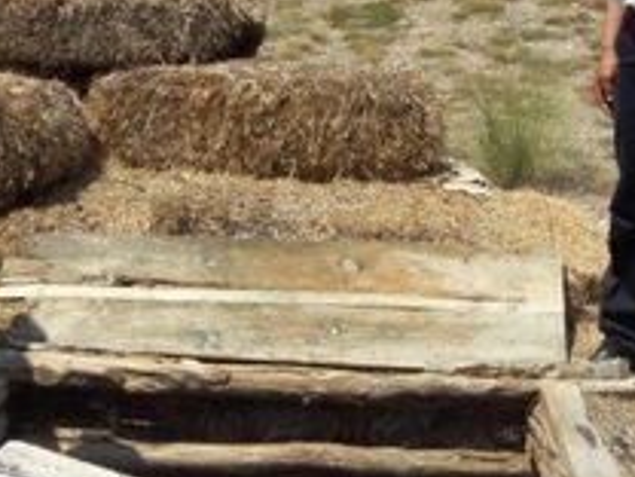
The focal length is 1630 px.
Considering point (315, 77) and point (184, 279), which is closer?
point (184, 279)

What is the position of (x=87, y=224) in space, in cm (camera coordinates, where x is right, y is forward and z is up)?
(-98, 690, 6)

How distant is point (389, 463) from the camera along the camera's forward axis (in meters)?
5.42

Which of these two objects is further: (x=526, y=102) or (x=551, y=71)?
(x=551, y=71)

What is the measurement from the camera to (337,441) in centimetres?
572

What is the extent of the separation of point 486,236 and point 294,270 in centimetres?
102

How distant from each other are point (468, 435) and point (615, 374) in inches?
21.5

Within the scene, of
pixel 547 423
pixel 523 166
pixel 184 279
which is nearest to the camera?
pixel 547 423

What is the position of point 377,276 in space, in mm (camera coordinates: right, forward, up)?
(226, 6235, -145)

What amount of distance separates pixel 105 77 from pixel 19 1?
0.53m

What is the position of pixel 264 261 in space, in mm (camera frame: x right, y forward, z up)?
(-208, 6341, -89)

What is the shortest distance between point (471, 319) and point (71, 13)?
9.03ft

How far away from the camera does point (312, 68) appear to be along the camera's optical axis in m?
7.64

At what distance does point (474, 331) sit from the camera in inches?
227

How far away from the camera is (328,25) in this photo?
17.2 m

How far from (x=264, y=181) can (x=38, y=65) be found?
124 centimetres

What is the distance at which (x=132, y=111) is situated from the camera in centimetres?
738

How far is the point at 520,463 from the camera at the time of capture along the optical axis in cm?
547

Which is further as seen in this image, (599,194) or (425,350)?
(599,194)

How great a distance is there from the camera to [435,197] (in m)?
7.31

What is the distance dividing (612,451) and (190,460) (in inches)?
52.8

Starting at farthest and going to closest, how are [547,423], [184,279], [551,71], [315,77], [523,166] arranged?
[551,71]
[523,166]
[315,77]
[184,279]
[547,423]

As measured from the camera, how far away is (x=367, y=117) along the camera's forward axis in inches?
294
